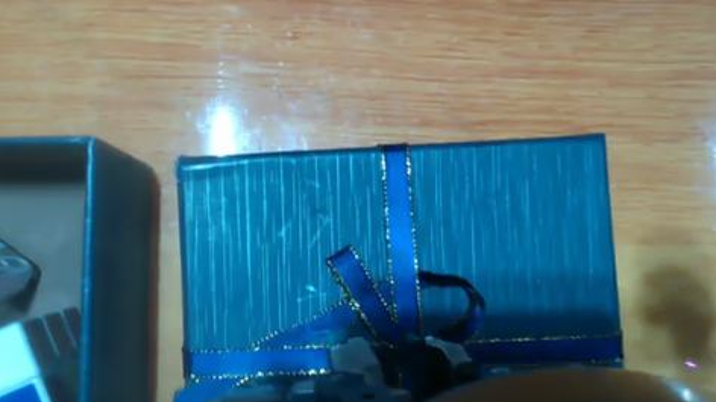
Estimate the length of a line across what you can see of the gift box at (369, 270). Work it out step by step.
True size ≈ 14.9 cm
Edges: (183, 285), (613, 252)
Size in pixels = sqrt((613 - 183)^2 + (285 - 252)^2) = 431 px
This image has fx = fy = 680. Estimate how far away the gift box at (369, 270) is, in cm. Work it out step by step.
Depth = focal length * true size / size in pixels = 680 * 14.9 / 431 = 23.5 cm
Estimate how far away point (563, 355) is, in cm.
23.4
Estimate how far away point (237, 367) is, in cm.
23.8
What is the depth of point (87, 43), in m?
0.282
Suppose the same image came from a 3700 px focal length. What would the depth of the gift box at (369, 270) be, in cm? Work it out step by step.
Depth = focal length * true size / size in pixels = 3700 * 14.9 / 431 = 127.9 cm
